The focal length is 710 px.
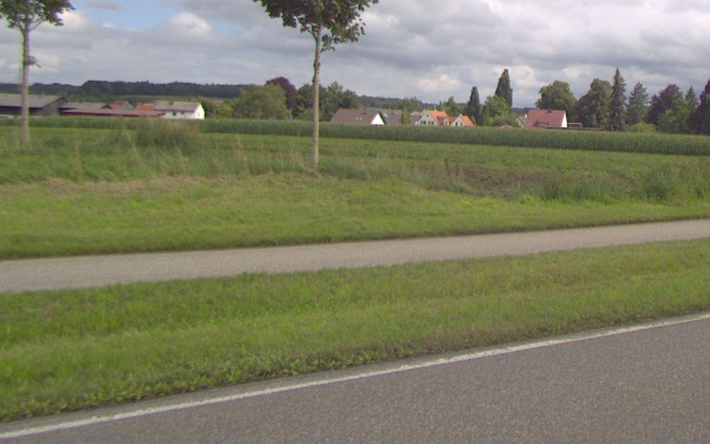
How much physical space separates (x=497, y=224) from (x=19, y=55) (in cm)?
1234

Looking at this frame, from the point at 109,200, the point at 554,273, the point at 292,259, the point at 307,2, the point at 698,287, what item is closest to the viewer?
the point at 698,287

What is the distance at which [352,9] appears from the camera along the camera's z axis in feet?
54.4

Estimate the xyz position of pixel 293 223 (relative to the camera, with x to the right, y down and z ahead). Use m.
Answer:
(-0.96, 0.01, 12.14)

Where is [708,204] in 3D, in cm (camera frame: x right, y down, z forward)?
(881, -35, 1656)

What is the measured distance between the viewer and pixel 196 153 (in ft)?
55.5

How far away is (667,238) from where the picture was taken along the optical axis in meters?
10.9

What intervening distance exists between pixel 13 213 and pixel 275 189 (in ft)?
13.8

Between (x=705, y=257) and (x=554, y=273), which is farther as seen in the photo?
(x=705, y=257)

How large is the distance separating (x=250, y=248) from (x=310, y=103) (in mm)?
5993

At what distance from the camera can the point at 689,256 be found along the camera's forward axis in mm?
9624

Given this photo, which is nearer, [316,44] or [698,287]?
[698,287]

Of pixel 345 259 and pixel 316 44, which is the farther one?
pixel 316 44

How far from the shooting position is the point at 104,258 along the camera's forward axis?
392 inches

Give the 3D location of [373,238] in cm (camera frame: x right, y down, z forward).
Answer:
(33, 25, 1166)

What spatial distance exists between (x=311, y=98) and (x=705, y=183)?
36.6 feet

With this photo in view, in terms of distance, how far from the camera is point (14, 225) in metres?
11.1

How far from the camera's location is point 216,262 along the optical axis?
9.68 m

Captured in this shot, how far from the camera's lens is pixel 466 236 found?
38.3 ft

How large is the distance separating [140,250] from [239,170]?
5073 millimetres

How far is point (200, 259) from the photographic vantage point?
31.8 ft

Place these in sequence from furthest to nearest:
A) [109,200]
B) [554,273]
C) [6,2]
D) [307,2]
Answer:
[6,2] > [307,2] > [109,200] > [554,273]

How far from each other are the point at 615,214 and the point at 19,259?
35.3ft
